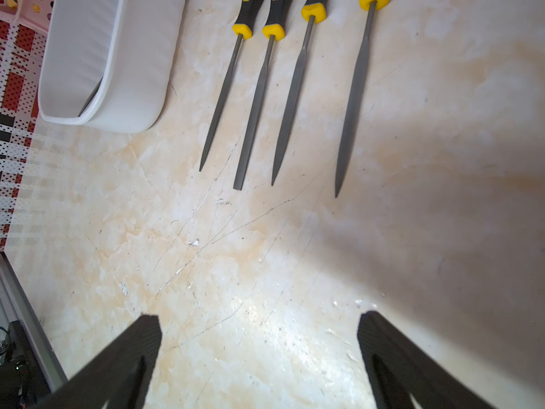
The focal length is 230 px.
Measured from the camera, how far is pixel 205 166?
0.677ft

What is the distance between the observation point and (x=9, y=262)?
16.93 inches

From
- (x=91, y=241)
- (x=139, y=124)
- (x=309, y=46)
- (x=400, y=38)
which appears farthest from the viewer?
(x=91, y=241)

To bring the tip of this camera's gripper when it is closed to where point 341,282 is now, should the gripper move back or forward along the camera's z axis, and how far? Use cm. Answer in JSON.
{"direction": "forward", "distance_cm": 5.2}

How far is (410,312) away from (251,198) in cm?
12.0

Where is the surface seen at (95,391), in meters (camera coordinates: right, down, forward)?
(-0.047, 0.046, 0.058)

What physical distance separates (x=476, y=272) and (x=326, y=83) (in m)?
0.134

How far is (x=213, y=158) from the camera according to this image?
203 millimetres

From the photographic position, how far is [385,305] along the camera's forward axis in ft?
0.447

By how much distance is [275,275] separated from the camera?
6.57 inches

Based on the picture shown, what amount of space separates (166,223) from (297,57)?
0.182 meters

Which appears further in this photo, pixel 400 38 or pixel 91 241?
pixel 91 241

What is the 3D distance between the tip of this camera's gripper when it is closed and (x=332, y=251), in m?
0.075

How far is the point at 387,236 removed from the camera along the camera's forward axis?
0.456 feet

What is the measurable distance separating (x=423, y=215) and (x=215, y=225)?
14.6 centimetres

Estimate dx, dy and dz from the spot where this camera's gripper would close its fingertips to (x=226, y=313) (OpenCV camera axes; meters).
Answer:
(-0.031, 0.032, 0.087)

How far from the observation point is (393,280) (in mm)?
136

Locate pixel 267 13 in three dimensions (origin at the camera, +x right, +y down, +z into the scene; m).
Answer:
(-0.005, -0.151, 0.192)

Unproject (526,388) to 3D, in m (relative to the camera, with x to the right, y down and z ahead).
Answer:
(0.112, 0.076, 0.111)

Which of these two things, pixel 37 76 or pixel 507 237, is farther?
pixel 37 76

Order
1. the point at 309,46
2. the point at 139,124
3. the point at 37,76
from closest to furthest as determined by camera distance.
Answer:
the point at 309,46, the point at 139,124, the point at 37,76

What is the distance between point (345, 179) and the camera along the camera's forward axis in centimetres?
15.2

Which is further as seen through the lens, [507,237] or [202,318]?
[202,318]

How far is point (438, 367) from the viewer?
6.9 centimetres

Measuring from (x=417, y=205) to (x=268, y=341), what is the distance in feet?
0.414

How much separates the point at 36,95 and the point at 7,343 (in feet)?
1.458

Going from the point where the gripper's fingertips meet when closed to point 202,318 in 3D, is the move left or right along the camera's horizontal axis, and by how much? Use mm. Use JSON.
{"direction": "left", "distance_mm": 54}
